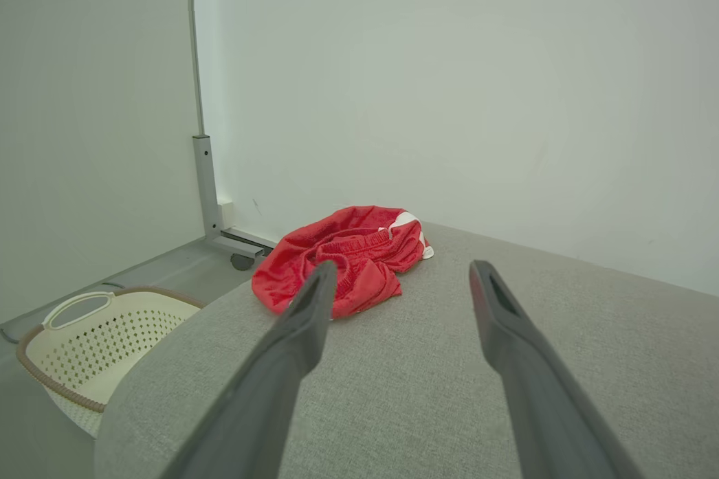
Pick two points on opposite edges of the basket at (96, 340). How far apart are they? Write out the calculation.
Physical size ≈ 23.9 cm
Edge pixels: (50, 396), (141, 287)
Size in pixels = √((141 − 50)² + (396 − 287)²) = 142 px
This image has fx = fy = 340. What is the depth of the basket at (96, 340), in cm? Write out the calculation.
Depth = focal length × physical size ÷ size in pixels = 340 × 23.9 ÷ 142 = 57.2 cm
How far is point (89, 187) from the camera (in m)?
0.671
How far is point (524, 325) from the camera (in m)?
0.077
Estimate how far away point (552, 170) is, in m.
0.669
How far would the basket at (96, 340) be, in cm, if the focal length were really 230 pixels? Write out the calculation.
Depth = focal length × physical size ÷ size in pixels = 230 × 23.9 ÷ 142 = 38.7 cm
